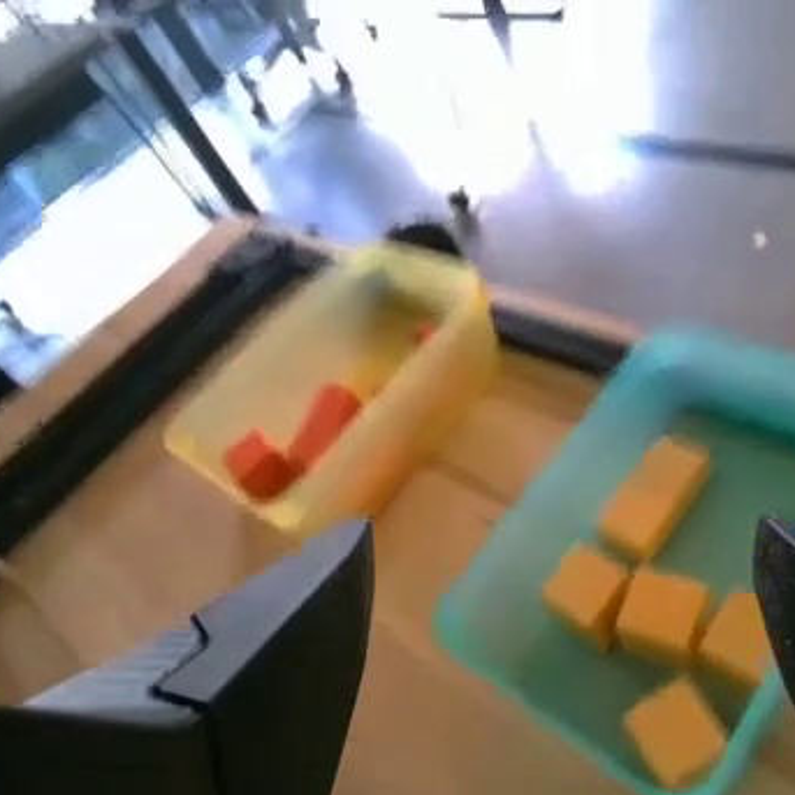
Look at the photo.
**Compared to the orange block at (334, 404), does the brightly pale block at (654, 497) lie to the left or the right in this wrist-camera image?**
Right.

**Does the brightly pale block at (654, 497) exceed the width that fits between gripper fingers opened to 20mm? Answer yes or no.**
Yes.

**For moving the yellow bin at (339, 337) to the brightly pale block at (654, 497), state the direction in the image: up or down.**
Down.

**quick one: does the brightly pale block at (654, 497) move right or left to get to the yellow bin at (339, 337)?**
Left.

